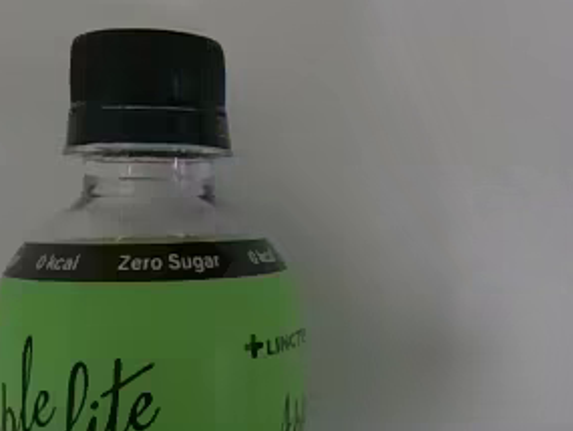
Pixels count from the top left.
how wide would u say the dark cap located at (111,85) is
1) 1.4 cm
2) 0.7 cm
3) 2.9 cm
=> 3) 2.9 cm
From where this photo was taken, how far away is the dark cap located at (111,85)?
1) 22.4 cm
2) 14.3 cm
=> 2) 14.3 cm
